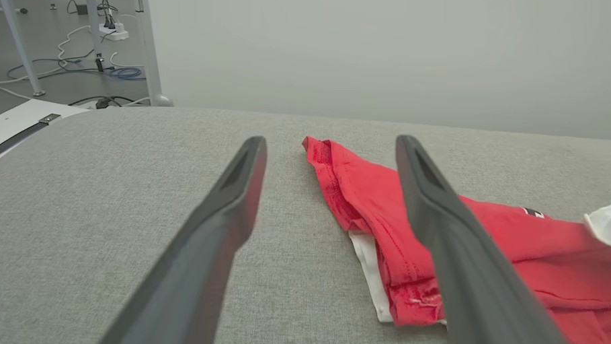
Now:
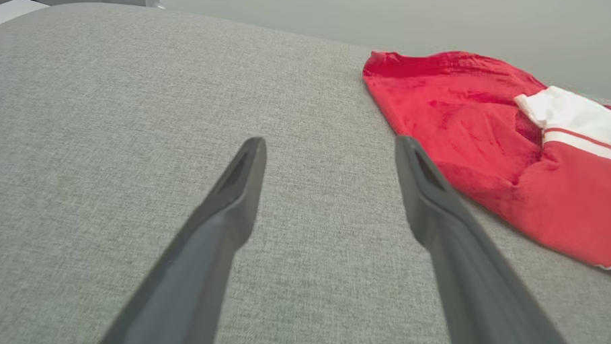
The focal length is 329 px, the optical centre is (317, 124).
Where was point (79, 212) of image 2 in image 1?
[124, 302]
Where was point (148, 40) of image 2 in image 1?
[161, 141]
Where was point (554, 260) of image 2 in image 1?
hidden
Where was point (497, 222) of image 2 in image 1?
hidden
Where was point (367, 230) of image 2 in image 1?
[356, 291]
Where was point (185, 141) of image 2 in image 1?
hidden
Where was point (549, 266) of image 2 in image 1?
hidden
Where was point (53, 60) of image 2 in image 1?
[84, 169]
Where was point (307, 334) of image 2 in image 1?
out of view
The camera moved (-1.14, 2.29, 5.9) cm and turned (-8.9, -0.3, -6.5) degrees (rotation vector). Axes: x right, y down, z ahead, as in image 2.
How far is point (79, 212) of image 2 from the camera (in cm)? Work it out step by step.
In image 1: (124, 302)
Lens distortion: small
With the camera's turn undone = (124, 302) rotated by (8.9, 0.3, 6.5) degrees = (123, 220)
Disparity in x = 123 - 79 = 44 px
Pixels from centre = 123 - 317 = -194 px
Depth = (focal length * move right - pixels from centre * move ahead) / disparity = (329 * (-1.14) - (-194) * 5.9) / 44 = (-375.06 - (-1144.6)) / 44 = 769.54 / 44 = 17.5 cm
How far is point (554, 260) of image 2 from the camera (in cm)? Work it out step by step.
In image 1: hidden, so can't triangulate
Estimated depth ≈ 20.3 cm
